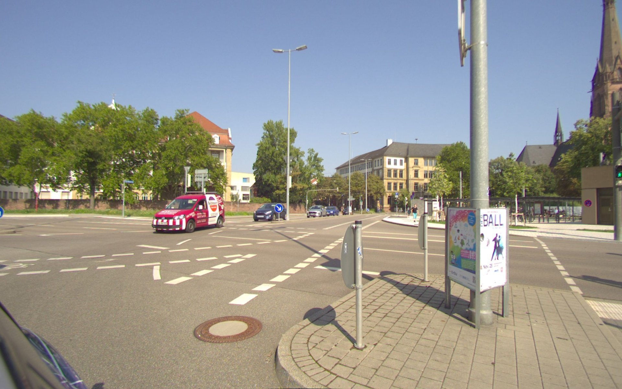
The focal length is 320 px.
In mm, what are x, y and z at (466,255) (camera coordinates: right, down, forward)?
(4346, 1629, 8784)

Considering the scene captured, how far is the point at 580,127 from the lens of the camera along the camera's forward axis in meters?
67.7

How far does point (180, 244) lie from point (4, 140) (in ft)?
200

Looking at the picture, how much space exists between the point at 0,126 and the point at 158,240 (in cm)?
5864

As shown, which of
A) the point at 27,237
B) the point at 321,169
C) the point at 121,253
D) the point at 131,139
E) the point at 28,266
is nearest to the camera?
the point at 28,266

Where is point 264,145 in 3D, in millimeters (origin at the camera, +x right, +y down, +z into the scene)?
(-10017, -11128, 76947)

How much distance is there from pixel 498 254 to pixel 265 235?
8741mm

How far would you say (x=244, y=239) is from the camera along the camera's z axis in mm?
12784

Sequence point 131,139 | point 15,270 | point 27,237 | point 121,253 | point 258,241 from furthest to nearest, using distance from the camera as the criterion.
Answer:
point 131,139
point 27,237
point 258,241
point 121,253
point 15,270

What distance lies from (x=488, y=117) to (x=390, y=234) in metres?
11.2

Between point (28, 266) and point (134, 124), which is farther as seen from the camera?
point (134, 124)

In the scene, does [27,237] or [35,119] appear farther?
[35,119]

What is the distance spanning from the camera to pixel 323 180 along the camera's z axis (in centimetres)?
7514

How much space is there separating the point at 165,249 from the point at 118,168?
62.4 m

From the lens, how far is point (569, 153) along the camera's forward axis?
222ft

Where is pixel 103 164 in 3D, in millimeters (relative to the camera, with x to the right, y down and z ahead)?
(-25504, -3496, 40757)

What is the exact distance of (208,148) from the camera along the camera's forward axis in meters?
61.8

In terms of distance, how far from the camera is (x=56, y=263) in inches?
309

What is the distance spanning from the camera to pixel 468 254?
884 centimetres

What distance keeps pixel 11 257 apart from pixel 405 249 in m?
11.0

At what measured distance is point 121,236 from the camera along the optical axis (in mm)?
13594

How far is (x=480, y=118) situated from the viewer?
360cm
